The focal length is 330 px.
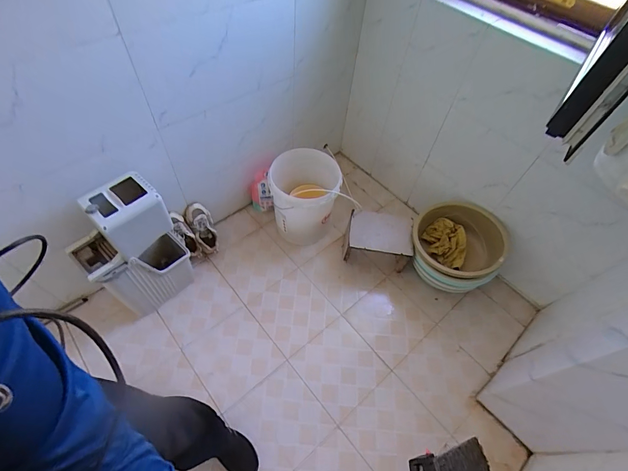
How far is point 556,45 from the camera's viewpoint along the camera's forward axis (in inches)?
43.32

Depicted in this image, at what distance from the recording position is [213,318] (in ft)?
4.565

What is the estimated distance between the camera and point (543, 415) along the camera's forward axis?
1.050 metres

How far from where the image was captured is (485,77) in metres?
1.164

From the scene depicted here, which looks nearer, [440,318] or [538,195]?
[538,195]

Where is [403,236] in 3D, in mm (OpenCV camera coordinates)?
(382, 3, 1393)

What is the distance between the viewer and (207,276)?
1.499 meters

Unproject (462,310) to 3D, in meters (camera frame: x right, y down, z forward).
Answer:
(0.680, 0.343, 1.500)

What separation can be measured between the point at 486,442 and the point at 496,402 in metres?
0.168

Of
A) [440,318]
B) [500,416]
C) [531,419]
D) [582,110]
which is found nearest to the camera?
[582,110]

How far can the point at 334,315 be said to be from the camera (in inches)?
57.43

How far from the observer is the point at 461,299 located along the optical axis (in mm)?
1522

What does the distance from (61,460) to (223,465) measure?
102.1 cm

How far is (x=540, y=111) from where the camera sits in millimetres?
1099

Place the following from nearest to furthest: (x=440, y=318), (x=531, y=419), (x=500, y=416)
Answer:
1. (x=531, y=419)
2. (x=500, y=416)
3. (x=440, y=318)

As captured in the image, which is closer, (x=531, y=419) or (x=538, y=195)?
(x=531, y=419)

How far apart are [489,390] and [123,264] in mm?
1396

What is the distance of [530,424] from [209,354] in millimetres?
1187

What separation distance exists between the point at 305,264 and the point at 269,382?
544 mm

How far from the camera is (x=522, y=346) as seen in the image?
135.4 cm

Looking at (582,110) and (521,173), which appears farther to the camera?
(521,173)

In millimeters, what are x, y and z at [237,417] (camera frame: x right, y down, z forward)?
(-286, 678, 1218)

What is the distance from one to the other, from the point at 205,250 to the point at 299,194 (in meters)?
0.532
